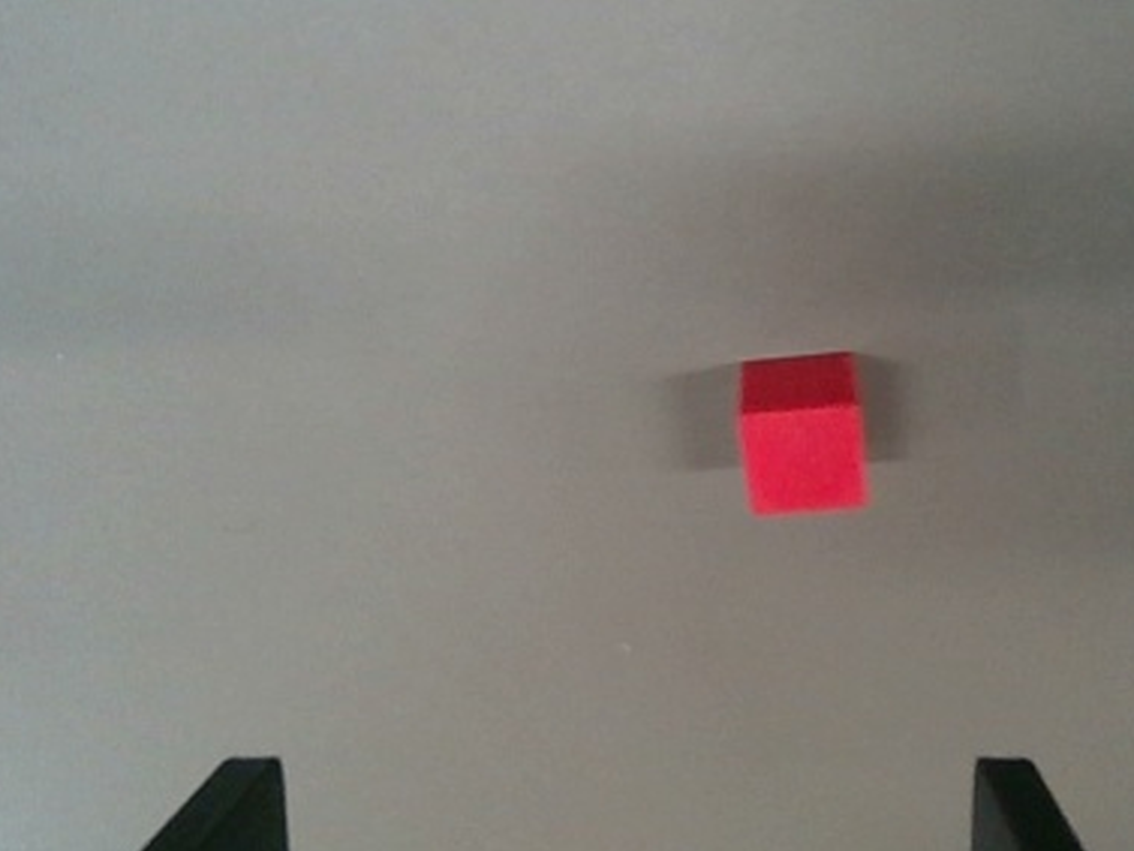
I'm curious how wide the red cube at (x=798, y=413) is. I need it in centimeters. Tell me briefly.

Measured across, the red cube at (x=798, y=413) comes to 3.5 cm.

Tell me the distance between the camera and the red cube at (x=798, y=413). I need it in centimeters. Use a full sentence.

The camera is separated from the red cube at (x=798, y=413) by 33.4 cm.

